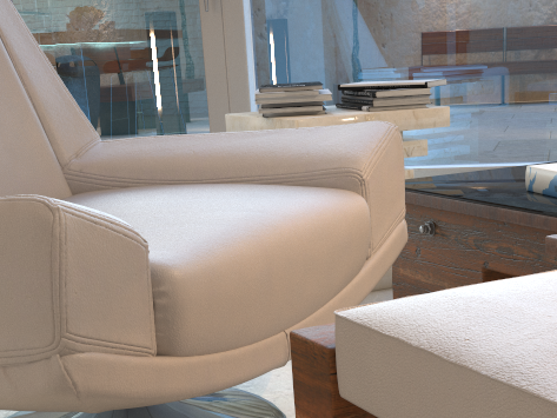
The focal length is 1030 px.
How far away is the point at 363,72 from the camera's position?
4017 millimetres

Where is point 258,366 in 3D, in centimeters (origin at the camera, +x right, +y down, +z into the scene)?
(-3, 25, 159)

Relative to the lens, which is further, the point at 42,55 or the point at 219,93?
the point at 219,93

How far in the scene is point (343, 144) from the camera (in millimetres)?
1971

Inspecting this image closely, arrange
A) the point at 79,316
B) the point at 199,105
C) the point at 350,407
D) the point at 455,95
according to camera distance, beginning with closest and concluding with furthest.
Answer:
the point at 350,407
the point at 79,316
the point at 455,95
the point at 199,105

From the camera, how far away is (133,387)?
4.38 feet

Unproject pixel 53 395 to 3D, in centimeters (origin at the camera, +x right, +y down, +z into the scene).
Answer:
(-28, 23, 125)

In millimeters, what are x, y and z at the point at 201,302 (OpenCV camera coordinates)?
(-106, 130, 1434)

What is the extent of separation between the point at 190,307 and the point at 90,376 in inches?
7.8

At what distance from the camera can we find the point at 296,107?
9.60 ft

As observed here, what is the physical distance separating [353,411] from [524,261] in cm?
112

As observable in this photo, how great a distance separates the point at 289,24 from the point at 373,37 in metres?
0.33

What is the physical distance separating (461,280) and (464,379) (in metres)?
1.52

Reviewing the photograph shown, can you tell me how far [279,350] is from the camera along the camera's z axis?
1.64m

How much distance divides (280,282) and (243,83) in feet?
8.33

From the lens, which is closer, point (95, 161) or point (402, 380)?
point (402, 380)

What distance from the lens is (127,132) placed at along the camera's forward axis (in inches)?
170

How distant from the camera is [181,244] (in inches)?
58.4

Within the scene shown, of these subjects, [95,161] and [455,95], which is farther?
[455,95]

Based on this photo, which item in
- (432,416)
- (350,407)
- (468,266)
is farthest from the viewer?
(468,266)

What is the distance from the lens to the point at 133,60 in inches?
167

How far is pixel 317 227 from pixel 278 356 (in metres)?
0.23

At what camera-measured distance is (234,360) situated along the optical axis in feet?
5.04
